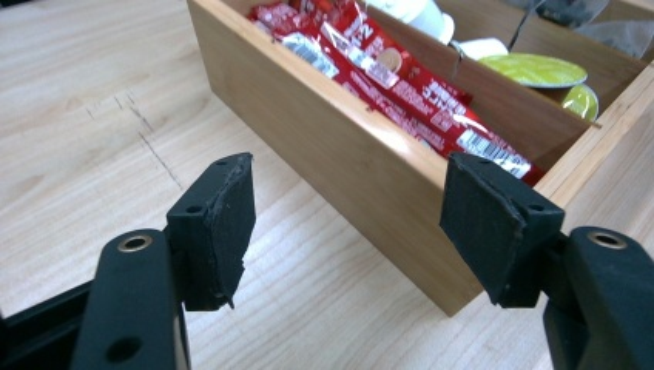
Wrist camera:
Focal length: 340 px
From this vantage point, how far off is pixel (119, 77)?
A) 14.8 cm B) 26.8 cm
B
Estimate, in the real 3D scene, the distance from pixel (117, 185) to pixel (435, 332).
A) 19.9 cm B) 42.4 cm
A
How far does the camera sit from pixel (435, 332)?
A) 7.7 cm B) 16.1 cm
B
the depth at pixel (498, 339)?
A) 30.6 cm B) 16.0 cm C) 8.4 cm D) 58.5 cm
B
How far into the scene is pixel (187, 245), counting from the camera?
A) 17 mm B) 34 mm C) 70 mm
C
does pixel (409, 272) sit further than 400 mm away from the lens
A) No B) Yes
A
